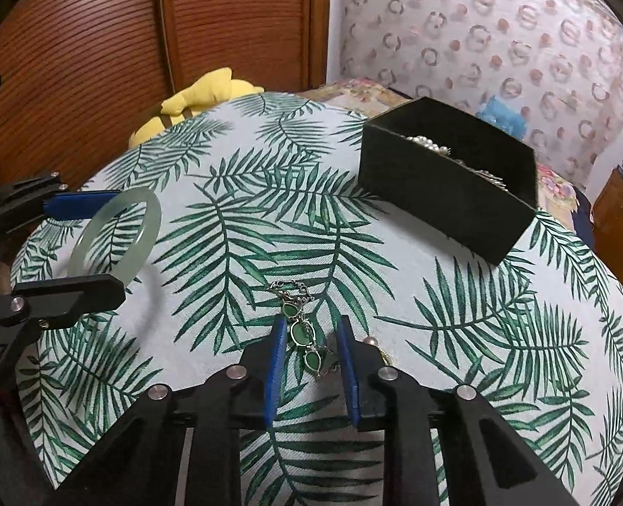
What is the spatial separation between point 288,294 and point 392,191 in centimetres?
10.6

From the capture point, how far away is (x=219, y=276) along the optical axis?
0.152 meters

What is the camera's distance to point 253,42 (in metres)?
0.789

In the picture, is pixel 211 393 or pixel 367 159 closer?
pixel 211 393

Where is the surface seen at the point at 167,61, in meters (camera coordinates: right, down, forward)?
(-0.483, -0.649, 0.597)

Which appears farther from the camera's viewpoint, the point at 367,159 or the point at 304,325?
the point at 367,159

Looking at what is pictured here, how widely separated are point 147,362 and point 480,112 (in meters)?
2.093

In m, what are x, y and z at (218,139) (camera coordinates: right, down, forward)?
(-0.105, -0.130, 0.264)

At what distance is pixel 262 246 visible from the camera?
0.544 ft

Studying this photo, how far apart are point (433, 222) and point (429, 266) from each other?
37 millimetres

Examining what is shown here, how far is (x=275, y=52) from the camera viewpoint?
90.4 centimetres

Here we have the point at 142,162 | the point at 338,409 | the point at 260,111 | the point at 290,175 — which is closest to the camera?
the point at 338,409

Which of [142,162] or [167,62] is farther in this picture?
[167,62]

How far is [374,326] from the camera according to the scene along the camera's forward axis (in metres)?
0.132

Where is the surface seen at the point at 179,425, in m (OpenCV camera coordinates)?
(-0.041, 0.053, 0.059)

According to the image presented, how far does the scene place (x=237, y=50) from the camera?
0.764 metres

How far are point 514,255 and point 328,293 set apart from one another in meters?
0.153

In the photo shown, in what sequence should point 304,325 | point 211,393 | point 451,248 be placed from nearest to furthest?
point 211,393, point 304,325, point 451,248

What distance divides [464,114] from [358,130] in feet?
0.393

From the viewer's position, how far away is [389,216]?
0.598 feet

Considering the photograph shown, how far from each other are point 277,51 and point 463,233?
1.193m

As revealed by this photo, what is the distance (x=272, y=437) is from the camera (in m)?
0.097

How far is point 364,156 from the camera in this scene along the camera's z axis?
0.585 ft
